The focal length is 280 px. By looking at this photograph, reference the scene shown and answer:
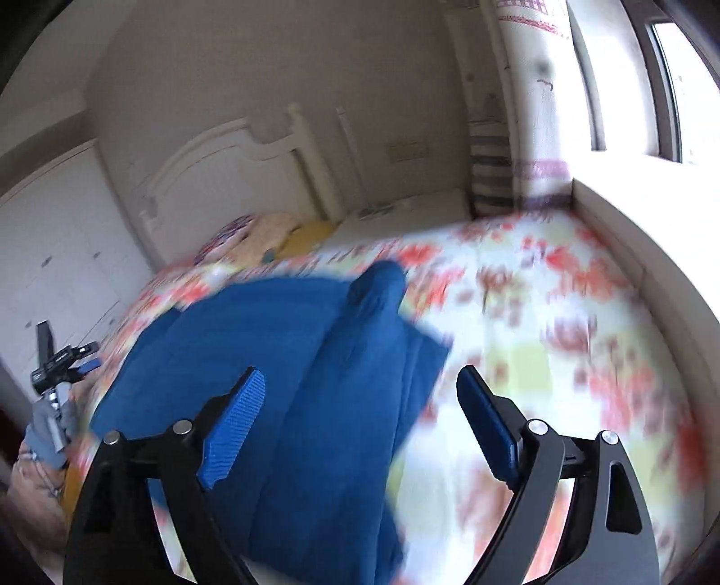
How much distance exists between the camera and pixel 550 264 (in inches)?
10.88

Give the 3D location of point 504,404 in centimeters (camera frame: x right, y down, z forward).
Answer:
(4.8, 3.6, 7.9)

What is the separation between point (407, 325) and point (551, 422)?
15.1 centimetres

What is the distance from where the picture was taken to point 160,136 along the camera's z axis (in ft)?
3.685

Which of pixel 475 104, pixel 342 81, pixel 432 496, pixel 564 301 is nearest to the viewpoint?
pixel 432 496

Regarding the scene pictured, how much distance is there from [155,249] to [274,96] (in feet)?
4.965

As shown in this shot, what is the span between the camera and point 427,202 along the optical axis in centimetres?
96.3

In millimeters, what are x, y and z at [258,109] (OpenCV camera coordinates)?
(-469, -850, 980)

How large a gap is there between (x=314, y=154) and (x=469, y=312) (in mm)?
1044

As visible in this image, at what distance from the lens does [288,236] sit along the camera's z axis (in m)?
1.193

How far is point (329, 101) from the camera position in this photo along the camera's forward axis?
0.915 m

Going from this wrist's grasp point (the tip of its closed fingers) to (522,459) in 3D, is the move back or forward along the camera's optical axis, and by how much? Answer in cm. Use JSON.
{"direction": "back", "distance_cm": 7.0}

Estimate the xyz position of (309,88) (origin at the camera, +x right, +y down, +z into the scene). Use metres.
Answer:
(-0.216, -0.859, 0.892)

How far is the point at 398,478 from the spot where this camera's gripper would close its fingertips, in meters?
0.096

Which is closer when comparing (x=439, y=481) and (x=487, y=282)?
(x=439, y=481)

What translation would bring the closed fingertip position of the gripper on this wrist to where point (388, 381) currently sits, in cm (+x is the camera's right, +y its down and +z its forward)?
(1.8, 2.4, 6.5)

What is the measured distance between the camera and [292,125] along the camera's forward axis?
38.80 inches

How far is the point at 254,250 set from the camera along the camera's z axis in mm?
1037

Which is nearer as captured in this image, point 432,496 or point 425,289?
point 432,496

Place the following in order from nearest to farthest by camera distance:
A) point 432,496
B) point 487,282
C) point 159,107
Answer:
point 432,496 → point 487,282 → point 159,107

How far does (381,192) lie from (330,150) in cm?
28.3

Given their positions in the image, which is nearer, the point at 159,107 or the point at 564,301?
the point at 564,301

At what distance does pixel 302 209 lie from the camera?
1.230 metres

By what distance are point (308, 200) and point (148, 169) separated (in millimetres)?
1232

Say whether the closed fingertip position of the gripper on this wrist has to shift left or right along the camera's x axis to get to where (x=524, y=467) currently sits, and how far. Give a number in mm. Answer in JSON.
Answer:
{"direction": "right", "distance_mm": 43}

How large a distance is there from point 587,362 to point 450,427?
0.418 feet

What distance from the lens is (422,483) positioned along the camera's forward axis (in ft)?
0.496
